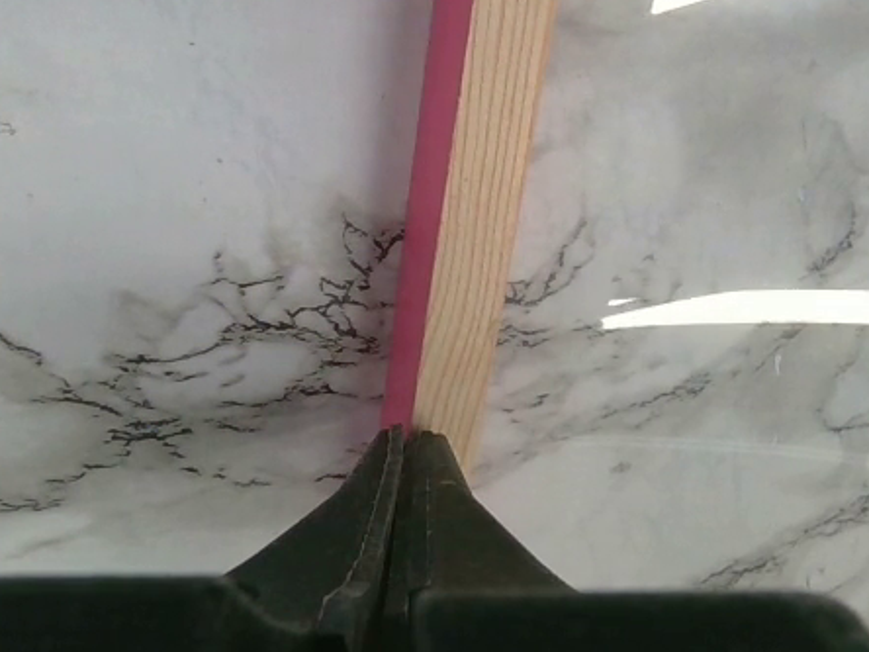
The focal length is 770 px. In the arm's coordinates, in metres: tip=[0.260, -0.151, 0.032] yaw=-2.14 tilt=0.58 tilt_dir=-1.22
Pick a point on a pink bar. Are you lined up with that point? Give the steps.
Pink bar: pixel (415, 259)
Going straight down, the gripper lands at: (383, 409)
Offset right in the picture ~ 0.006 m
Offset up in the picture ~ 0.035 m
Picture right, in the arm's axes = (cos(yaw), sin(yaw)) = (cos(-2.14), sin(-2.14)) = (-0.539, -0.842)
Picture up, in the arm's axes = (-sin(yaw), cos(yaw)) = (0.842, -0.539)
Move = offset right * picture right + offset up * picture up = 0.006 * (-0.539, -0.842) + 0.035 * (0.842, -0.539) = (0.026, -0.024) m
New position = tip + move = (0.260, -0.151) + (0.026, -0.024) = (0.286, -0.175) m
Length of the move = sqrt(0.026**2 + (-0.024)**2) = 0.035 m
Lined up (within 0.02 m)? 0.035 >= 0.02, so no
